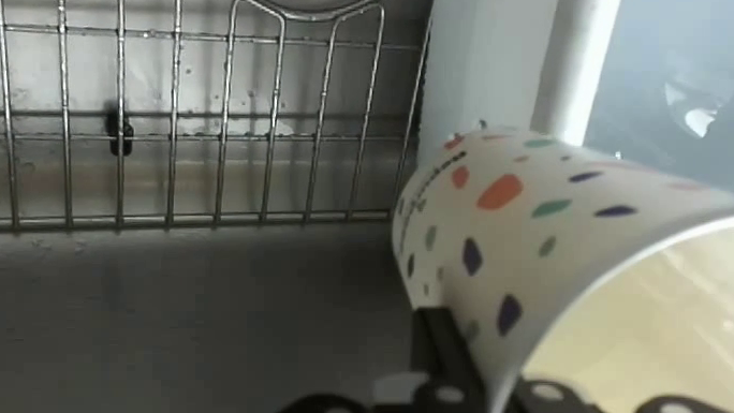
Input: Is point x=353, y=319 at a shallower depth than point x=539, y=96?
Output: No
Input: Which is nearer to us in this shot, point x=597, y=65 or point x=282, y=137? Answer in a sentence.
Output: Comparing point x=597, y=65 with point x=282, y=137, the nearer to the camera is point x=597, y=65.
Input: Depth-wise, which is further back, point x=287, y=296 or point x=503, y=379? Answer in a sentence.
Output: Given point x=287, y=296 and point x=503, y=379, the farther one from the lens is point x=287, y=296.
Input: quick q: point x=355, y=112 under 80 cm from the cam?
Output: Yes
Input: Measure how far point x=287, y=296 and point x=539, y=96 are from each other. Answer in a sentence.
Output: The real-world distance between point x=287, y=296 and point x=539, y=96 is approximately 20.4 cm.
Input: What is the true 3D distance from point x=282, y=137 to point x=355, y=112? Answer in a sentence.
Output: Point x=282, y=137 and point x=355, y=112 sit about 4.6 cm from each other.
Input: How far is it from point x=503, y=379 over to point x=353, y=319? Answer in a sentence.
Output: Point x=503, y=379 and point x=353, y=319 sit about 29.9 cm from each other.
